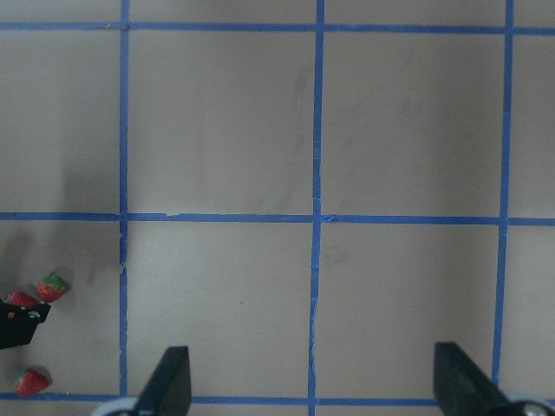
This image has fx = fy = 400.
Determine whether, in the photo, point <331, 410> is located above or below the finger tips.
below
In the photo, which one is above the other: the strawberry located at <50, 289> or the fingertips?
the strawberry located at <50, 289>
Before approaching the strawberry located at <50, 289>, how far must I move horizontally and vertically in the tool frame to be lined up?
289 mm to the left; 72 mm down
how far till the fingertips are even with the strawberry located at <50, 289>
313 mm
